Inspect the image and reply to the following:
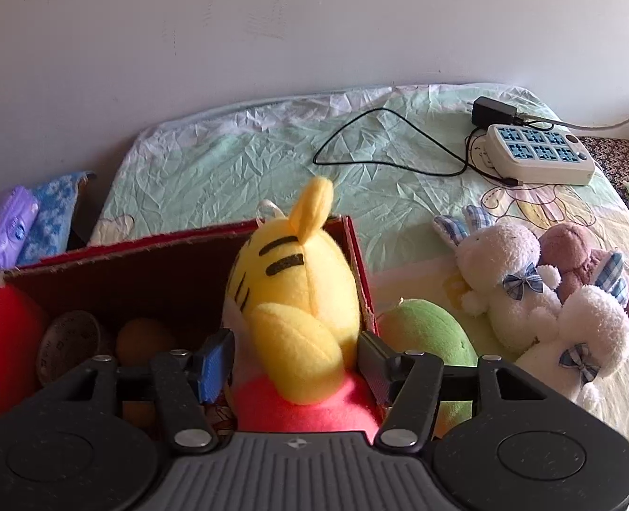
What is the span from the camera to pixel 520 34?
1.522 ft

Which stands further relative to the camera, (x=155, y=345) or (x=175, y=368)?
(x=155, y=345)

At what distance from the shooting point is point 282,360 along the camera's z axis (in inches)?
4.44

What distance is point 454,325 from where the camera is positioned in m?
0.225

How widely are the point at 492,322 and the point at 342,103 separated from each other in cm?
39.3

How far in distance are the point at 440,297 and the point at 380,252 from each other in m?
0.077

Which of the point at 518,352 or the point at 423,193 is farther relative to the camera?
the point at 423,193

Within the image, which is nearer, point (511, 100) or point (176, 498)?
point (176, 498)

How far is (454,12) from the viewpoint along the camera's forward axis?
1.456 ft

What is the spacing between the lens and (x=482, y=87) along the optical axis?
531 mm

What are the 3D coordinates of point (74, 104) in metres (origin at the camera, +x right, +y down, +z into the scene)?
(-0.432, -0.274, 0.483)

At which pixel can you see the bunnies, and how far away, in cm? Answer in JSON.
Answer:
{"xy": [529, 293], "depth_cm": 26.2}

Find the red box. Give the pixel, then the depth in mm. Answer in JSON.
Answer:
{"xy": [119, 269], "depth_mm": 220}

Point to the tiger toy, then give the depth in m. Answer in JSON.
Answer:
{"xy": [298, 302], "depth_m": 0.125}

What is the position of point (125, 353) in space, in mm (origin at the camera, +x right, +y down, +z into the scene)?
(-149, 78, 242)

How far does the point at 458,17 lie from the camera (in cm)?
45.0

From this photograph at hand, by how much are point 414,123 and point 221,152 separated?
28.7 cm

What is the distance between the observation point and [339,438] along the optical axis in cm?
5.8

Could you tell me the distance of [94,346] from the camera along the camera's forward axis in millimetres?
292

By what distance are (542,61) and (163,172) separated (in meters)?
0.720
